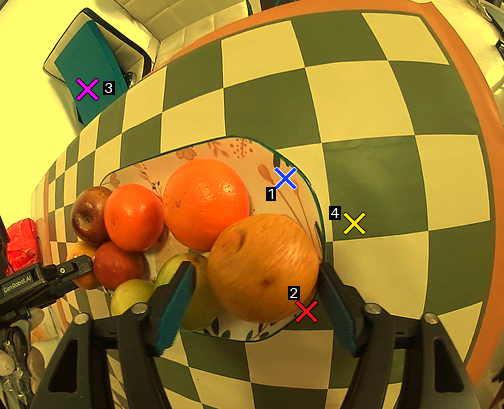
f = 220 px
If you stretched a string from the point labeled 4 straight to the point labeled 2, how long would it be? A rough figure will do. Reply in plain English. The point labeled 4 and the point labeled 2 sit about 81 millimetres from each other.
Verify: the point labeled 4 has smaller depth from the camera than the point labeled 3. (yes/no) yes
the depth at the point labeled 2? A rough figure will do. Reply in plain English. The camera sees the point labeled 2 at a depth of 157 millimetres.
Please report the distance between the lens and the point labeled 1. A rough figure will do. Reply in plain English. The distance between the camera and the point labeled 1 comes out to 143 millimetres.
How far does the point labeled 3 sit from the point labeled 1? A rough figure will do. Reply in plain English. The 3D distance between the point labeled 1 and the point labeled 3 comes to 983 millimetres.
